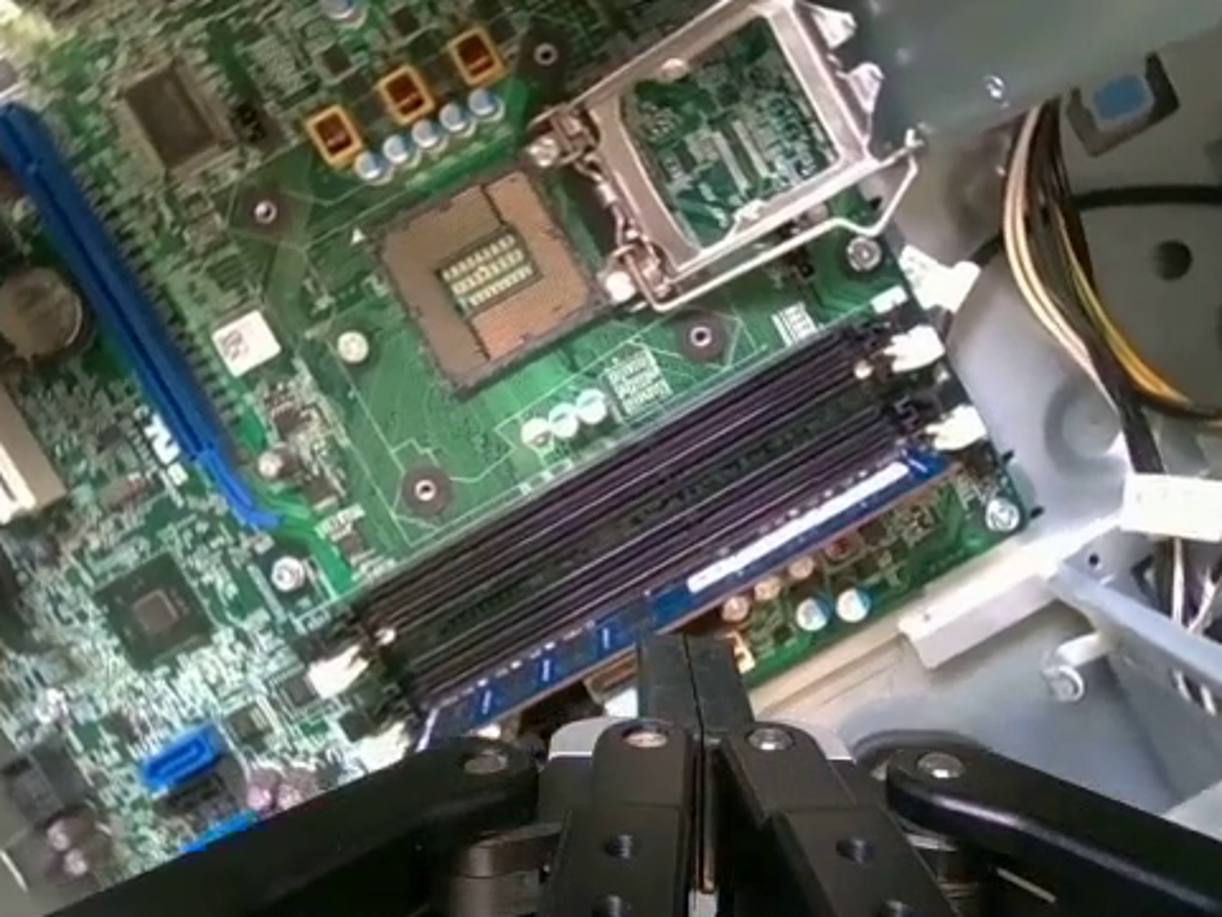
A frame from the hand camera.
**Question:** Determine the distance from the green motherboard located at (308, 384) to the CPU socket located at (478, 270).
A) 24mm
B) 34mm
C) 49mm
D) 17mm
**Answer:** C

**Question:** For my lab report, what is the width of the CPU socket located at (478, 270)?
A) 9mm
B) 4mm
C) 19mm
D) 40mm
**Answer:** D

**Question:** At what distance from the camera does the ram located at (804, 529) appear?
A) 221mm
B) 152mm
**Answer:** A

